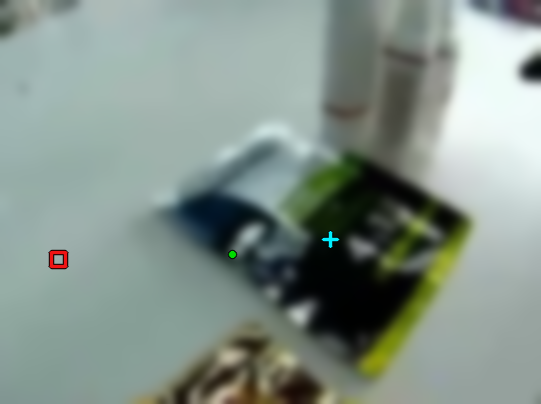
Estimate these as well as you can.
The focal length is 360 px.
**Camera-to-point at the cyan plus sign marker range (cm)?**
Roughly 18.8 centimetres.

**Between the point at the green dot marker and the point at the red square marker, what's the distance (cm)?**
Roughly 10.4 centimetres in a straight line.

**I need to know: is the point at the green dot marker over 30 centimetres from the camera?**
no

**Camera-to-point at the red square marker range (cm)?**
The point at the red square marker sits about 18.3 centimetres away.

